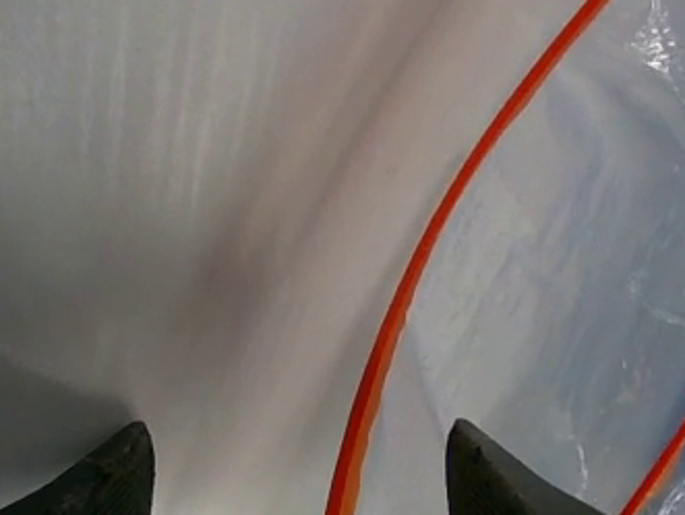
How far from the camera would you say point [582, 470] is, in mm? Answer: Around 376 mm
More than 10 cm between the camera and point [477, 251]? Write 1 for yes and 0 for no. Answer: 1
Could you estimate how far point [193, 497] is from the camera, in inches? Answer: Around 6.5 in
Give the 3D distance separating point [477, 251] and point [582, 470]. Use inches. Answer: Around 7.9 in
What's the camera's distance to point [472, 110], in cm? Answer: Around 19.4 cm
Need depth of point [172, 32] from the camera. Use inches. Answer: Around 4.8 in
